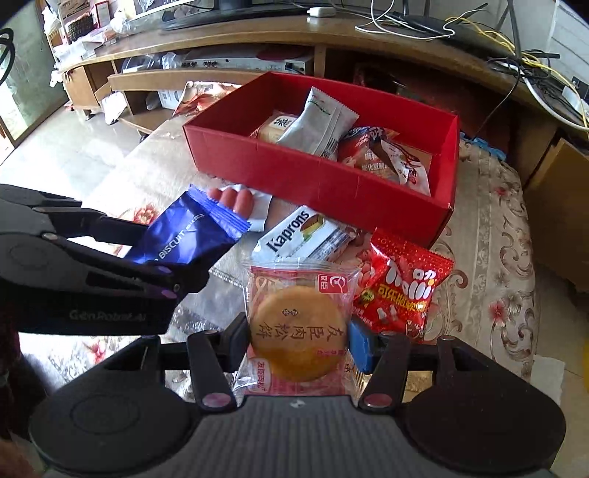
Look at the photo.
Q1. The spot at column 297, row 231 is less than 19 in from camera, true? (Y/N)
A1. Y

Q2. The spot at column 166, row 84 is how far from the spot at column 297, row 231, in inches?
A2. It comes to 21.2 in.

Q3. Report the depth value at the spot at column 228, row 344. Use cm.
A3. Roughly 9.7 cm from the viewpoint.

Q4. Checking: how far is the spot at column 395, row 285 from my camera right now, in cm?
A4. That's 20.5 cm.

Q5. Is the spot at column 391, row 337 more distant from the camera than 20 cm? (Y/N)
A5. N

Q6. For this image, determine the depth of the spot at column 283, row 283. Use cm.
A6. 13.8 cm from the camera.

